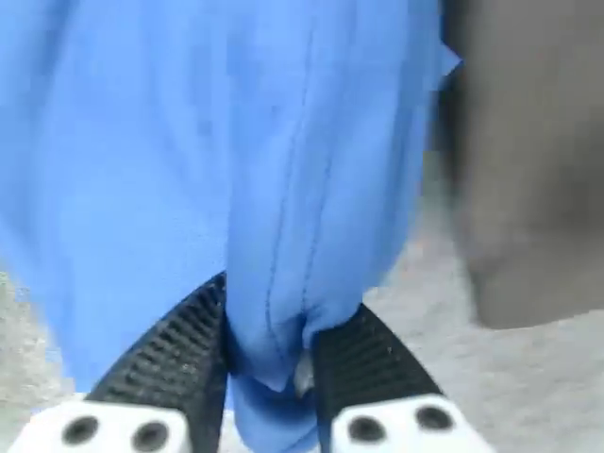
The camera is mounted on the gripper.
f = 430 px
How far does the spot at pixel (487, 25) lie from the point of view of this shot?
approximately 4.9 inches
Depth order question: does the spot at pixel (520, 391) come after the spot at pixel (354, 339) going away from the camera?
yes
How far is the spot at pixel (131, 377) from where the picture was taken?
approximately 3.4 inches
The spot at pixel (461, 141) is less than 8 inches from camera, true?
yes
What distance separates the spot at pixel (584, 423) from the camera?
approximately 8.2 inches
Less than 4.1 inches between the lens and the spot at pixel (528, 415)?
no
